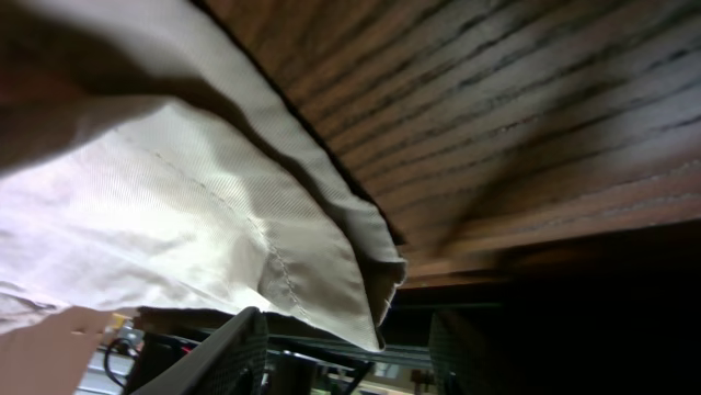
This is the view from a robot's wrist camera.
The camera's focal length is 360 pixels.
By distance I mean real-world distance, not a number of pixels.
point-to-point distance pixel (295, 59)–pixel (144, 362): 42.0 centimetres
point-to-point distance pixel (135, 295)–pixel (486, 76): 15.9 centimetres
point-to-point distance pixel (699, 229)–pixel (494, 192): 3.4 centimetres
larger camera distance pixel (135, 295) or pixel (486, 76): pixel (135, 295)
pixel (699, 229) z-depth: 5.8 centimetres
